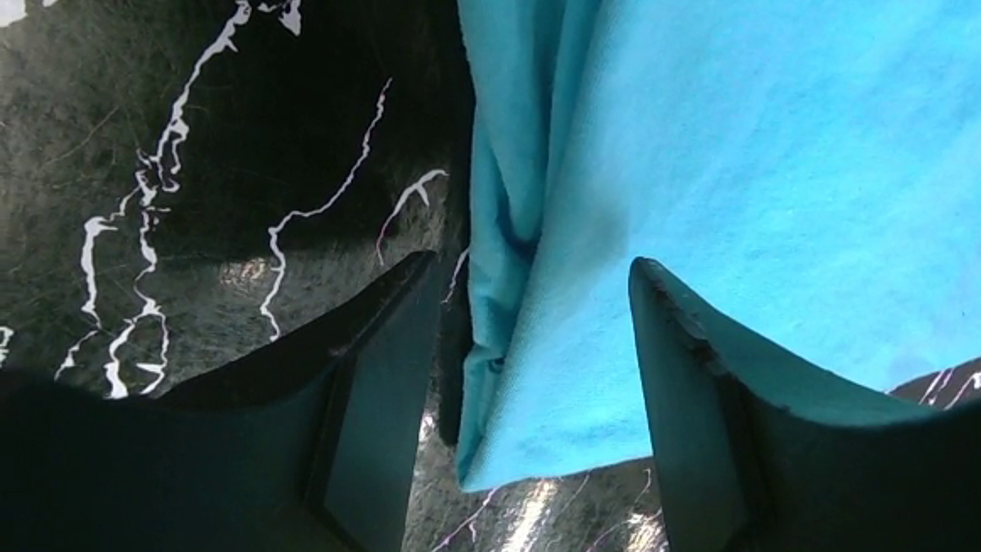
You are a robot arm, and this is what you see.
Question: Say whether the arm needs to shift left or right to align with the turquoise cloth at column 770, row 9. Tell me briefly.
Answer: From what I can see, right.

Question: Approach-axis distance from fingertips to the turquoise cloth, please. A rough figure will do. Tell me briefly.
Answer: Something like 40 mm.

